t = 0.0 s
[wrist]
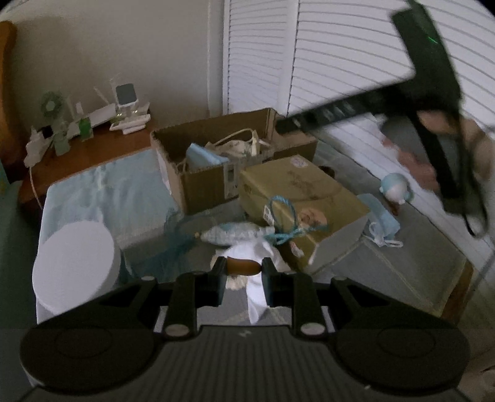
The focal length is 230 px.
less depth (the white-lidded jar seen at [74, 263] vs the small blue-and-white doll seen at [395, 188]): white-lidded jar
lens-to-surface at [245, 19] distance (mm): 604
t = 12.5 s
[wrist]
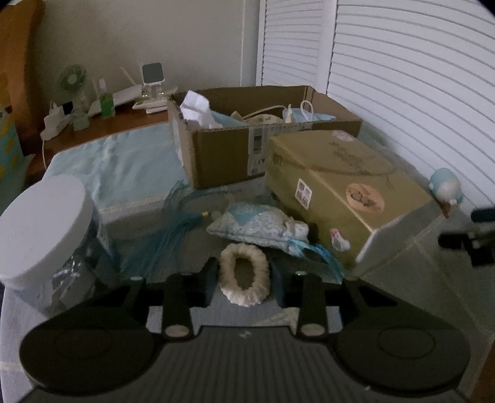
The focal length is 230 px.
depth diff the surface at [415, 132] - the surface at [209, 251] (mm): 115
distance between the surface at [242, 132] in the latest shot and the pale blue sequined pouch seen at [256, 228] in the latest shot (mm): 93
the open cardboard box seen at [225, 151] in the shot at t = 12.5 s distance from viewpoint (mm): 214
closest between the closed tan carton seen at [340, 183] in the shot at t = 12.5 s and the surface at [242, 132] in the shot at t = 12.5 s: closed tan carton seen at [340, 183] in the shot at t = 12.5 s
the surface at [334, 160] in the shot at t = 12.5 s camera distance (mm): 172
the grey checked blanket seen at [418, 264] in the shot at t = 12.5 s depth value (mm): 166
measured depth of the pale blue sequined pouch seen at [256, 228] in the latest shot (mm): 168
